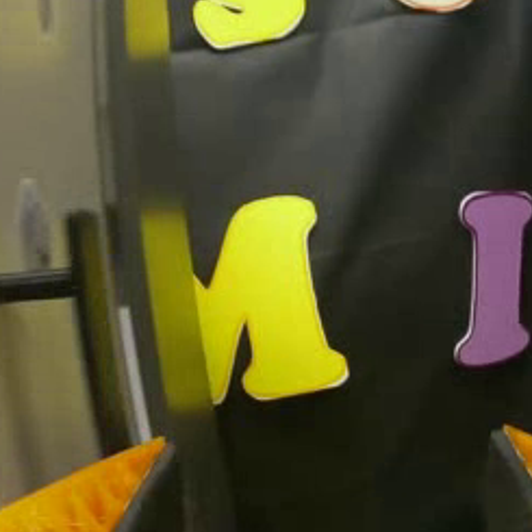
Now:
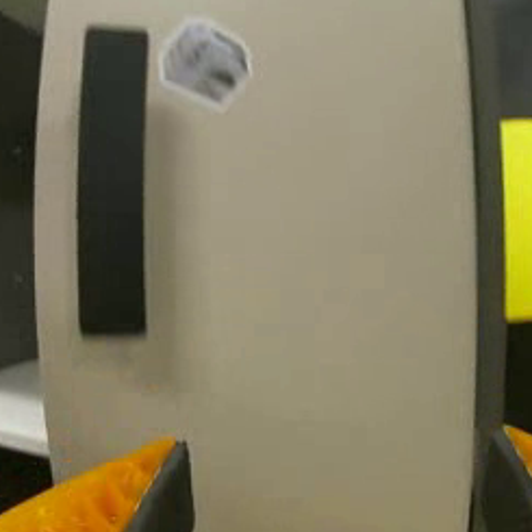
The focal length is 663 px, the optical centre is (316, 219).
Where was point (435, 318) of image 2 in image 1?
hidden
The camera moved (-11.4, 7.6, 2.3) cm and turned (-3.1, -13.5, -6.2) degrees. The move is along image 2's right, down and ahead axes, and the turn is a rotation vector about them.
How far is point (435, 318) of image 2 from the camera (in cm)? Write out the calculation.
Match in image 1: hidden, so can't triangulate
Depth by eye ≈ 34.5 cm
